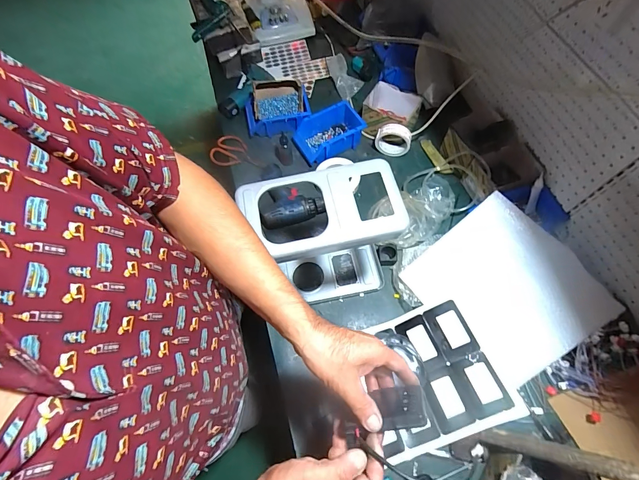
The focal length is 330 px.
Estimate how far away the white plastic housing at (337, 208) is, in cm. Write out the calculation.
Endpoints: (250, 225), (401, 194)
Physical span: about 24.3 cm
Apparent span = sqrt((401 - 250)^2 + (225 - 194)^2) = 154 px
Distance = focal length * physical span / apparent span = 330 * 24.3 / 154 = 52.1 cm
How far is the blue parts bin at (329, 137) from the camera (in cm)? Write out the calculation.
Endpoints: (296, 147), (361, 118)
Physical span: about 20.5 cm
Apparent span = sqrt((361 - 296)^2 + (147 - 118)^2) = 71 px
Distance = focal length * physical span / apparent span = 330 * 20.5 / 71 = 95.3 cm
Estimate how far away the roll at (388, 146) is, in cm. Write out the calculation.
Endpoints: (374, 139), (411, 139)
Physical span: about 10.3 cm
Apparent span = 411 - 374 = 37 px
Distance = focal length * physical span / apparent span = 330 * 10.3 / 37 = 91.9 cm
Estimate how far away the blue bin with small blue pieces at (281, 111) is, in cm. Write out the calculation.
Endpoints: (244, 109), (310, 109)
Physical span: about 18.6 cm
Apparent span = 310 - 244 = 66 px
Distance = focal length * physical span / apparent span = 330 * 18.6 / 66 = 93.0 cm
